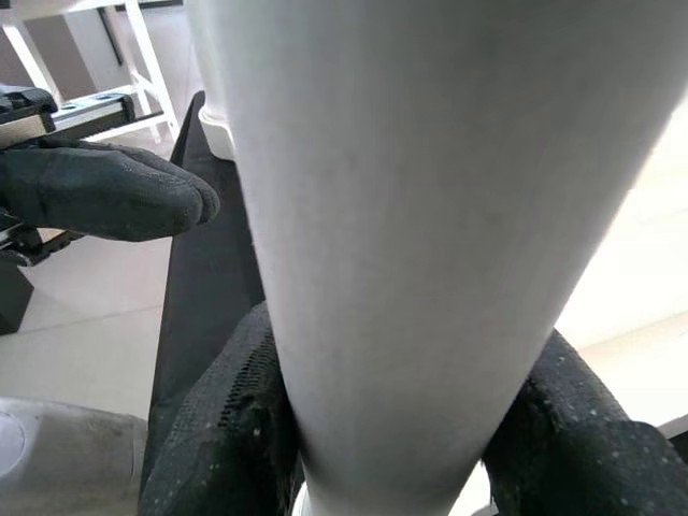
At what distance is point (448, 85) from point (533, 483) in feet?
0.18

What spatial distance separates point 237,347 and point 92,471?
34.2 centimetres

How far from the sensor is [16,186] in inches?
5.56

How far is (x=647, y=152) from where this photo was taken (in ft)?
0.14

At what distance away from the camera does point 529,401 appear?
0.06 m

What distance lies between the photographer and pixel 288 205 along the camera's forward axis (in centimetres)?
4.8

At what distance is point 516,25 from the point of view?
1.31 inches

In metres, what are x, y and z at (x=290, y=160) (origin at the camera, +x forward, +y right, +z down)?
(0.044, -0.005, -0.009)

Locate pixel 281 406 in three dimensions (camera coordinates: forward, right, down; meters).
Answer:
(0.064, -0.009, 0.023)

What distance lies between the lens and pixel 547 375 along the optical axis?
0.203 ft

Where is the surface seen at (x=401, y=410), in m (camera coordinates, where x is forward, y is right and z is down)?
(0.054, 0.008, 0.020)

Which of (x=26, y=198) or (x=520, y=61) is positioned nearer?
(x=520, y=61)

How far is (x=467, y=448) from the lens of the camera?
62 mm

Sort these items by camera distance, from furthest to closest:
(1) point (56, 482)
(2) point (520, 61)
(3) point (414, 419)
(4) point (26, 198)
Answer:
(1) point (56, 482)
(4) point (26, 198)
(3) point (414, 419)
(2) point (520, 61)

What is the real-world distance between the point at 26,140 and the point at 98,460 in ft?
0.89

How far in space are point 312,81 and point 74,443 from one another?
0.38 metres

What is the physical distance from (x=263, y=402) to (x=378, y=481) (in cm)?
2.1

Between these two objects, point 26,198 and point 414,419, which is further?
point 26,198

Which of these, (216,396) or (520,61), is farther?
(216,396)

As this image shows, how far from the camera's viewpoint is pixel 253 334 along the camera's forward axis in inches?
2.81

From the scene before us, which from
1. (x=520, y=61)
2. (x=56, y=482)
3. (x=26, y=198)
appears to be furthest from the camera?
(x=56, y=482)

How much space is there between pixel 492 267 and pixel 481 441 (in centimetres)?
3.0

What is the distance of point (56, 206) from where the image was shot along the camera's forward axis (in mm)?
142
